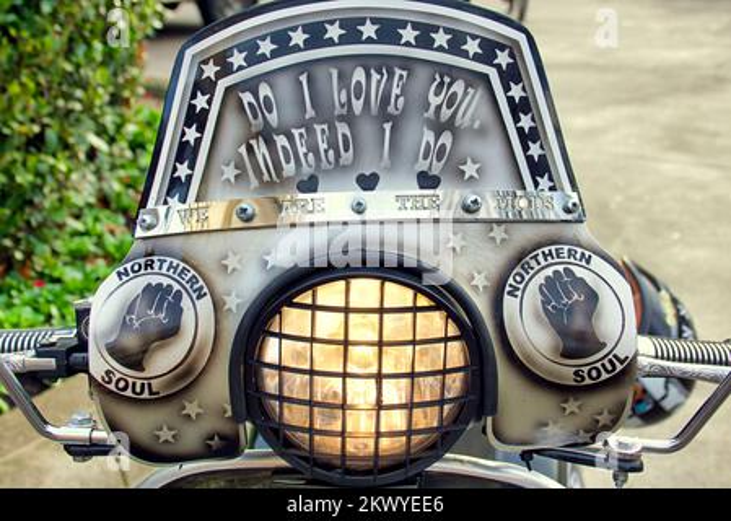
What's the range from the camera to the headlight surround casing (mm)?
1059 mm

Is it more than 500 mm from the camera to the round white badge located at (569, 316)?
Yes

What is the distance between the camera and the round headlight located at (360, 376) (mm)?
1044 mm

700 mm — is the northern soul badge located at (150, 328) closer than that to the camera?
No

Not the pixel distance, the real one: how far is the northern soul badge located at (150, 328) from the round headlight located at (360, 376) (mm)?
164 mm

